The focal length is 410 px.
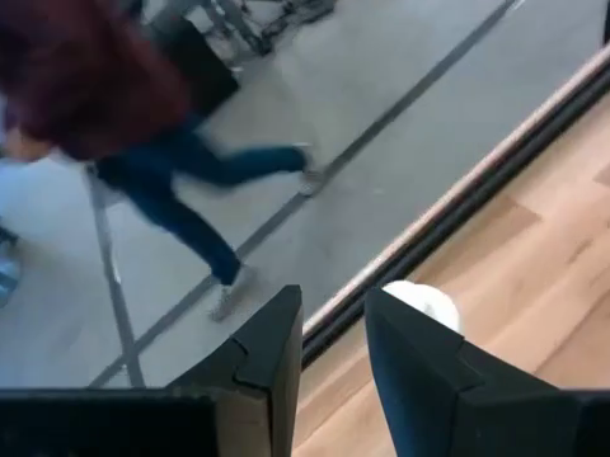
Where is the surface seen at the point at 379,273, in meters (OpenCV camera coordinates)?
(0.073, 0.044, 0.406)

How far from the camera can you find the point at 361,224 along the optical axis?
5.033 feet

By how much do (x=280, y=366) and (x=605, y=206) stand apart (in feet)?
1.270

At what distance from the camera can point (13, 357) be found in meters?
2.187

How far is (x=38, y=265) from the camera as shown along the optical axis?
8.598 ft

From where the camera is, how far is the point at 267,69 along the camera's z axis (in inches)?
100.03

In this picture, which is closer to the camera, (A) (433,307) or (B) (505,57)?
(A) (433,307)

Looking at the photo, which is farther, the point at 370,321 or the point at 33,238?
the point at 33,238

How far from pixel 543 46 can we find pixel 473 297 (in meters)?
1.612

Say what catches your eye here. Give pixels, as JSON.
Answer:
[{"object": "white bottle cap", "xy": [426, 305]}]

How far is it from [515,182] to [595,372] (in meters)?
0.184

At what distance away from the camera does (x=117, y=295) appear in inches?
80.13

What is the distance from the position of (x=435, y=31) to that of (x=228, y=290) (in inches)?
60.02

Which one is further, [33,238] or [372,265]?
[33,238]

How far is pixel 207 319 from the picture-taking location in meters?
1.651

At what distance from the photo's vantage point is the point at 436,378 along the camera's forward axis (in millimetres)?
64

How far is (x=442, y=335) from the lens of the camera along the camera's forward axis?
0.077m

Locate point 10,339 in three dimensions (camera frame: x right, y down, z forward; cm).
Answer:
(-169.3, 64.0, 230.0)
